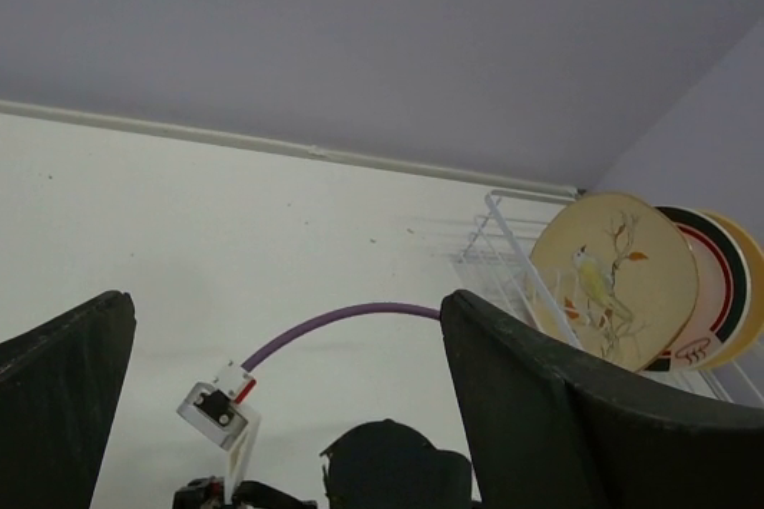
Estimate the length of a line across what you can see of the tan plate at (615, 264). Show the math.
Actual span: about 18.2 cm
Opposite edges: (579, 201), (666, 346)
Span in pixels = sqrt((666 - 579)^2 + (346 - 201)^2) = 169 px
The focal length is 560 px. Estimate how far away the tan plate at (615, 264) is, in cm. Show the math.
Distance from the camera = focal length * actual span / span in pixels = 560 * 18.2 / 169 = 60.3 cm
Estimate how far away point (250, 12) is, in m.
0.62
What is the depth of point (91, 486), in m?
0.12
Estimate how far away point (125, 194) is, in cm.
59.0
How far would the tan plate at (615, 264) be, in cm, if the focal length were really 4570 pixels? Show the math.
Distance from the camera = focal length * actual span / span in pixels = 4570 * 18.2 / 169 = 492.2 cm
